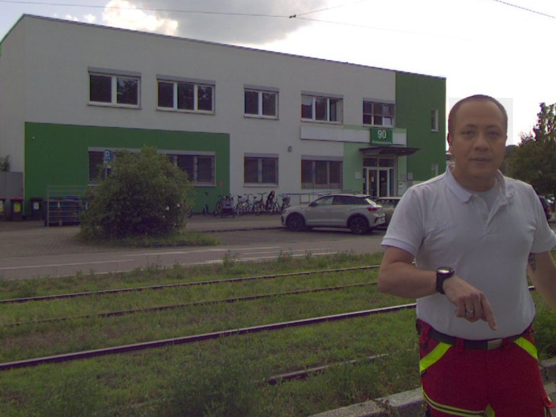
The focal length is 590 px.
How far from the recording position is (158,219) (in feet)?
60.5

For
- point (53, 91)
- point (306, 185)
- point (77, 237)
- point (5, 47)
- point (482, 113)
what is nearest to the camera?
point (482, 113)

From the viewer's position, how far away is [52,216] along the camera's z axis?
23470 millimetres

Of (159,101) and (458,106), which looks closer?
(458,106)

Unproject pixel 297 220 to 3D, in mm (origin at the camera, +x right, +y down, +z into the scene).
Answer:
(792, 468, 24169)

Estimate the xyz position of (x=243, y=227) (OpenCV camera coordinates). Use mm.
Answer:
(-1407, 730, 23406)

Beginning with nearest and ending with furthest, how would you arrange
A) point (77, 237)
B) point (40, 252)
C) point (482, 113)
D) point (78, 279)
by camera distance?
point (482, 113) → point (78, 279) → point (40, 252) → point (77, 237)

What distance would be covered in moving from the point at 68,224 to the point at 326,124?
1908 centimetres

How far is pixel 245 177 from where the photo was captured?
33.7 metres

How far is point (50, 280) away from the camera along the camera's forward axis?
875 cm

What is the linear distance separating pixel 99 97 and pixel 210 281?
90.3ft

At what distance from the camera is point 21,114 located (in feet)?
86.8

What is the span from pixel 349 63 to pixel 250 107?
7.00 metres

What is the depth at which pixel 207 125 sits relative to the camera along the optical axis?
105 feet

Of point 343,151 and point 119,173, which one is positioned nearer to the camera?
point 119,173

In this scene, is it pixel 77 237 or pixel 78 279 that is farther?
pixel 77 237

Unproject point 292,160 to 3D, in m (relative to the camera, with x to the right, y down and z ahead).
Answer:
(0.88, -2.77, 35.57)

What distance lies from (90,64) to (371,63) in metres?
19.1

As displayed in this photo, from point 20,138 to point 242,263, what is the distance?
20.2 meters

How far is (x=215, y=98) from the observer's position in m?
32.4

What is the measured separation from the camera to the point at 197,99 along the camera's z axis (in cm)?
3607

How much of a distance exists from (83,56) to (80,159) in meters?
4.86

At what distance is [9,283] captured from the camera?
27.5 ft
